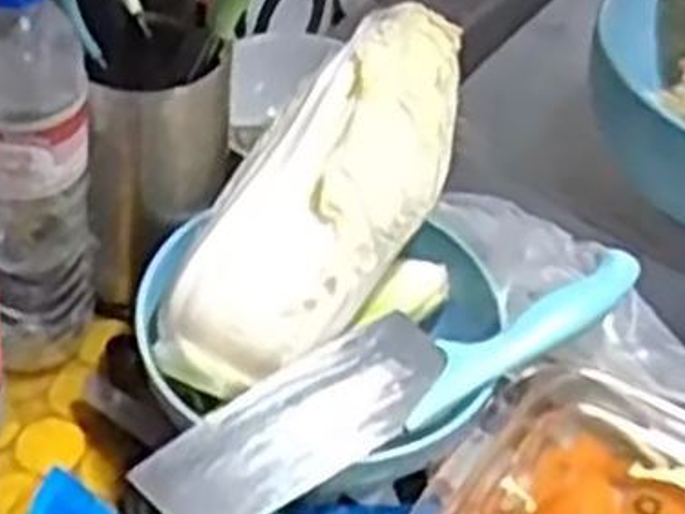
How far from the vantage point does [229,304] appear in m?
0.602

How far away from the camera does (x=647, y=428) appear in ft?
2.177

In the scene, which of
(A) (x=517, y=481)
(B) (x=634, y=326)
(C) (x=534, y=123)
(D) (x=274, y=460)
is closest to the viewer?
(D) (x=274, y=460)

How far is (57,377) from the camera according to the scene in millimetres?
666

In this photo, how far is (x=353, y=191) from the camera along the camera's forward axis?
60.6cm

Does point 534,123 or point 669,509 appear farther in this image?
point 534,123

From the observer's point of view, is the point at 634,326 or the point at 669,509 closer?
the point at 669,509

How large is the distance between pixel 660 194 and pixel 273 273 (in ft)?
0.775

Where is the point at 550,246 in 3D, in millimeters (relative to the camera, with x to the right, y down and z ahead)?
(114, -6, 723)

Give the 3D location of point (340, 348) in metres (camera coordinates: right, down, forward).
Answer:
(-0.001, 0.042, 0.607)

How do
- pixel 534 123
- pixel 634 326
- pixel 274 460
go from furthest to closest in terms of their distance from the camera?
1. pixel 534 123
2. pixel 634 326
3. pixel 274 460

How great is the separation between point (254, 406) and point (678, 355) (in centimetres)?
25.1

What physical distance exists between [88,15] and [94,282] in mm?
148

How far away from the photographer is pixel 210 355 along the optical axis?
600mm

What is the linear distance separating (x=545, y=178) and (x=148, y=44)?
0.806 ft

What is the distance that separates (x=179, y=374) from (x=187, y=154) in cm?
11.3

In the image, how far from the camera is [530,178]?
2.459ft

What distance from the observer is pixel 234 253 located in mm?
603

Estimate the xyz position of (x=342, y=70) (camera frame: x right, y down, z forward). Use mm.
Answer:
(0, -87, 615)

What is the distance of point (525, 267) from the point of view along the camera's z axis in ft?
2.301

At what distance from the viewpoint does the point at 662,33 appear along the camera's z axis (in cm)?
79.0

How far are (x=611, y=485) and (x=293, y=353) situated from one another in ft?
0.550

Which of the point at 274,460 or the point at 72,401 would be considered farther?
the point at 72,401
